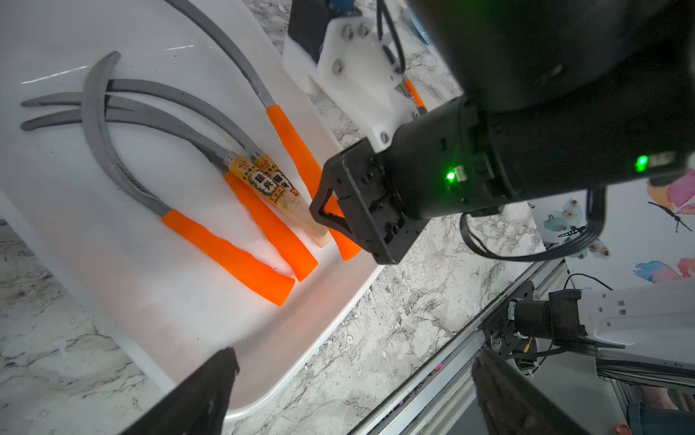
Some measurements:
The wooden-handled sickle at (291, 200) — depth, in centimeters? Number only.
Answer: 27.7
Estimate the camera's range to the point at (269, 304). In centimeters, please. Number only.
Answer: 27.8
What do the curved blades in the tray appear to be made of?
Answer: The curved blades appear to be made of metal.
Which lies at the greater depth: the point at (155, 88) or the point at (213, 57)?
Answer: point at (213, 57)
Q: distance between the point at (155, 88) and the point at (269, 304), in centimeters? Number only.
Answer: 25.5
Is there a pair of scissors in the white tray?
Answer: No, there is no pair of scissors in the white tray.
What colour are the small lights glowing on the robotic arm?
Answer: The small glowing lights are green.
